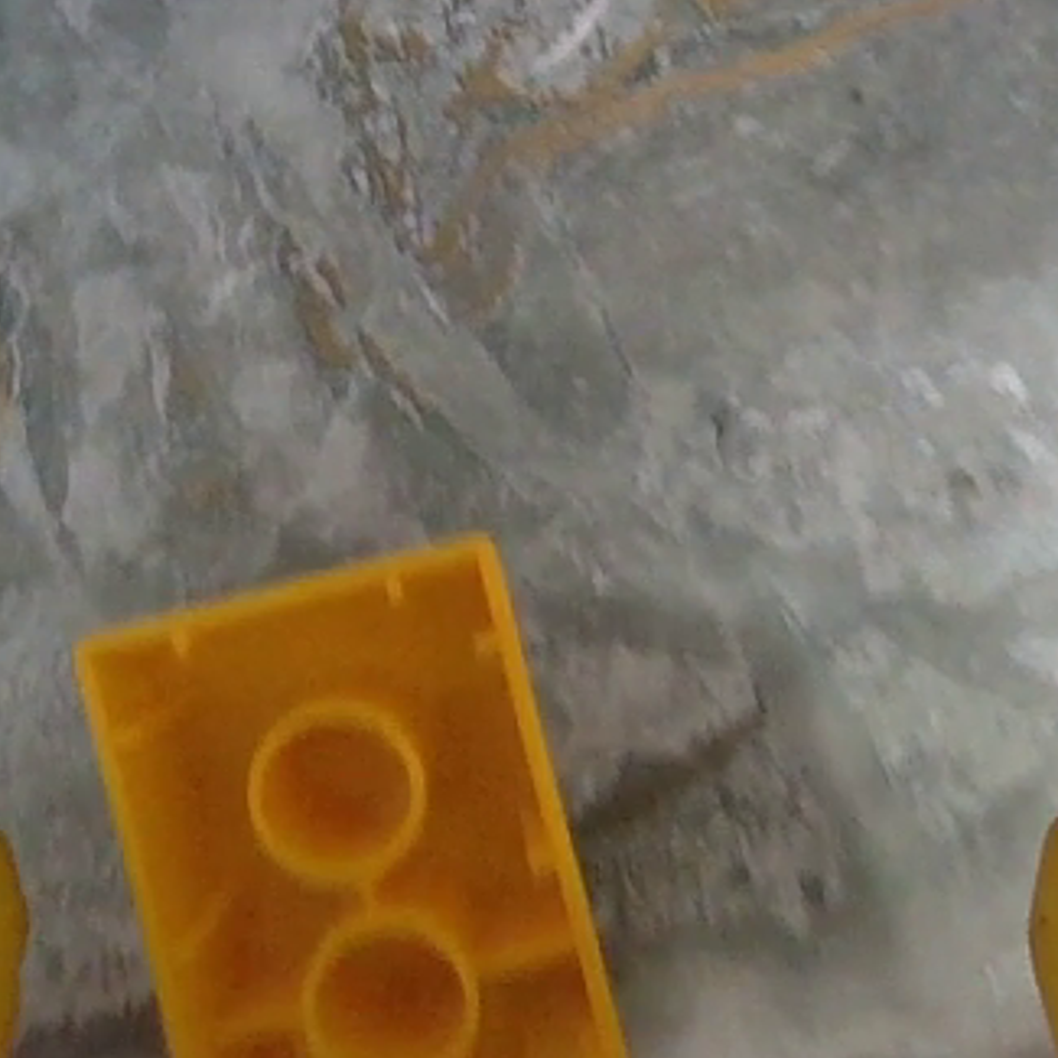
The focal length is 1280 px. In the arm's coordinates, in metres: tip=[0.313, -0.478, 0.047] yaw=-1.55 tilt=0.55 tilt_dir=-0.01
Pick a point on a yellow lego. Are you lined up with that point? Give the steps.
Yellow lego: pixel (362, 883)
Where the gripper would land: (521, 886)
Gap right in the image ≈ -0.012 m
Gap up in the image ≈ 0.000 m
Image right, in the arm's axes = (cos(yaw), sin(yaw)) = (cos(-1.55), sin(-1.55)) = (0.021, -1.000)
Image up, in the arm's axes = (-sin(yaw), cos(yaw)) = (1.000, 0.021)
Move = gap right × image right + gap up × image up = -0.012 × (0.021, -1.000) + 0.000 × (1.000, 0.021) = (0.000, 0.012) m
Target = tip + move = (0.313, -0.478) + (0.000, 0.012) = (0.313, -0.466) m
Distance to move = √(0.000² + 0.012²) = 0.012 m
Lined up (within 0.02 m)? 0.012 < 0.02, so yes
